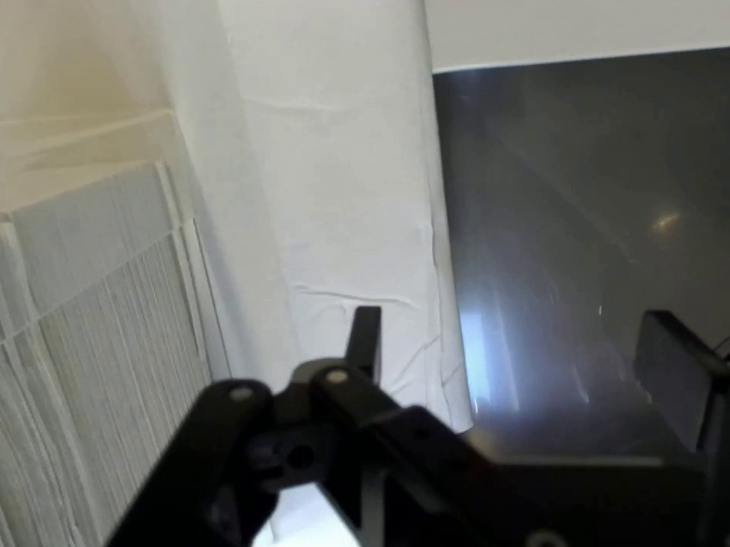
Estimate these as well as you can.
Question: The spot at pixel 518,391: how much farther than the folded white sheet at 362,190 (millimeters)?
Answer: 236mm

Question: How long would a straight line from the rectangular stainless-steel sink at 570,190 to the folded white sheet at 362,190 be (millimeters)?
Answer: 225mm

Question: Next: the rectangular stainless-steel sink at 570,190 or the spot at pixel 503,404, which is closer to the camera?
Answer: the rectangular stainless-steel sink at 570,190

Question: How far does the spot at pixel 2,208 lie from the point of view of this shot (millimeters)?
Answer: 191mm

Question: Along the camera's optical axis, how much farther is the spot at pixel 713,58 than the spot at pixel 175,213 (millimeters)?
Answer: 97mm

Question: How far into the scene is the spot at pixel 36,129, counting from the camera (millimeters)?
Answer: 272mm

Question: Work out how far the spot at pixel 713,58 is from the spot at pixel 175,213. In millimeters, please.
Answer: 352mm

